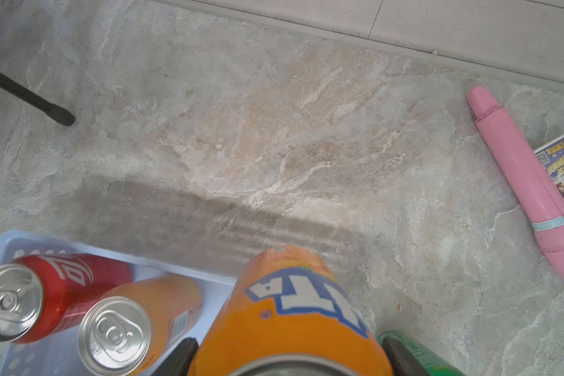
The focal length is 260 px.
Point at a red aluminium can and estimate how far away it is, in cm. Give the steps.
Pixel: (34, 296)
Opposite edges: (35, 255), (64, 329)
Apparent size = √((64 - 35)² + (329 - 255)²) = 79 px
Actual size ≈ 6.2 cm
Depth = focal length · actual size / apparent size = 260 · 6.2 / 79 = 20.4 cm
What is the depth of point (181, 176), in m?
0.335
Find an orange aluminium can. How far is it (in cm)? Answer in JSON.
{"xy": [290, 357], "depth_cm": 6.2}
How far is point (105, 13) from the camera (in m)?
0.371
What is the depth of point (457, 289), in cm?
31.3
